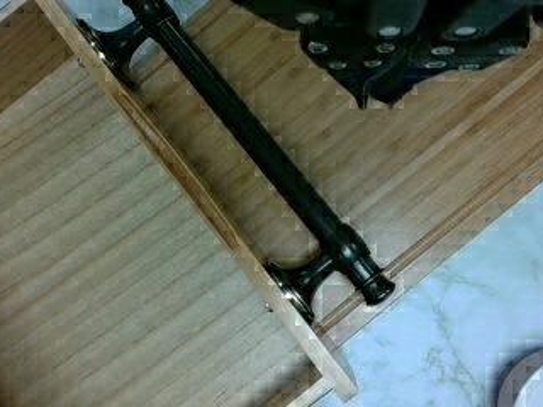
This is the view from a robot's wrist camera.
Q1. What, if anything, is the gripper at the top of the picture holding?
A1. Nothing

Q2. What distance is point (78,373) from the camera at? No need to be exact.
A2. 42 cm

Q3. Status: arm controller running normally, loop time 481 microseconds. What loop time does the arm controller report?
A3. The arm controller reports a loop time of 481 microseconds.

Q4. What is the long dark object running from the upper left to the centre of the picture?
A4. A black bar handle

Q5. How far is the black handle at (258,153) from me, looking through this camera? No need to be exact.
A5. 38 cm

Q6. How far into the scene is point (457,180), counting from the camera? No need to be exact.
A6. 42 cm

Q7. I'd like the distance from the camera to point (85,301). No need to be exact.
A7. 43 cm

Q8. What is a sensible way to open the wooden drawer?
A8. Grip the bar and pull gently

